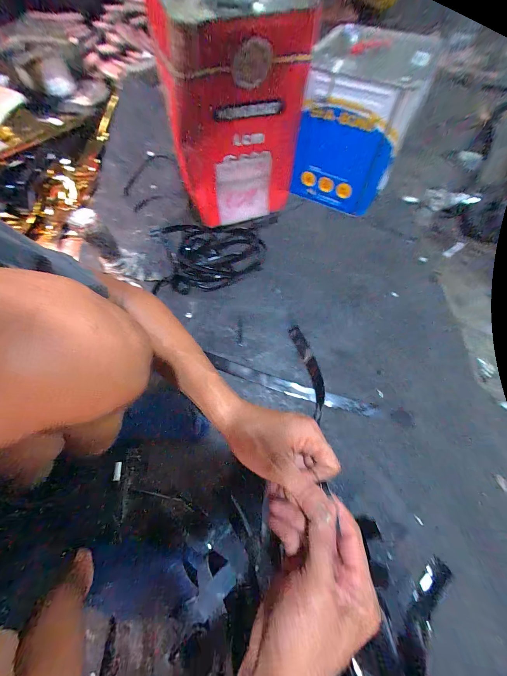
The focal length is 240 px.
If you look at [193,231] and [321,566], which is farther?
[193,231]

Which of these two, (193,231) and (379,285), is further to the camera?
(193,231)

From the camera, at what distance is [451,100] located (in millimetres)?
582

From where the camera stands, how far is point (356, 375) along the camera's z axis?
49.9 centimetres

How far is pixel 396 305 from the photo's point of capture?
1.753 ft

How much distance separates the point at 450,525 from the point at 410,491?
65 millimetres

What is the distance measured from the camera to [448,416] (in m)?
0.452

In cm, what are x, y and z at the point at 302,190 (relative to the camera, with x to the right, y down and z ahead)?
(13.4, -40.1, 65.7)

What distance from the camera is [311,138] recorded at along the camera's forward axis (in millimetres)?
552

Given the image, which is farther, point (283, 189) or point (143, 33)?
point (143, 33)

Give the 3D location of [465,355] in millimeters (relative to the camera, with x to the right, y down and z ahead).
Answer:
(435, 36, 495)

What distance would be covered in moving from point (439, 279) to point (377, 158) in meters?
0.306

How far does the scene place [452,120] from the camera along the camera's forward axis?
62.8 centimetres

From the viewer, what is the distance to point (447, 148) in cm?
68.4

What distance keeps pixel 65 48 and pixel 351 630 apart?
5.468 feet

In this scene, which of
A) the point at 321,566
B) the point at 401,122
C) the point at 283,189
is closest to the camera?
the point at 321,566

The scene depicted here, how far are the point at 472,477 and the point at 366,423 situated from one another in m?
0.181

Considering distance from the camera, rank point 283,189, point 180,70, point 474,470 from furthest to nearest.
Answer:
point 283,189 > point 474,470 > point 180,70

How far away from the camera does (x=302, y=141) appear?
56.5 cm

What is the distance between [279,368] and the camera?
525 mm

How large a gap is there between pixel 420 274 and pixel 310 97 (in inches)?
17.78

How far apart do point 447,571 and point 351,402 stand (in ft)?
0.901

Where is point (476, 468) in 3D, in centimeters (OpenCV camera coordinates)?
(38.5, 22.5, 41.6)
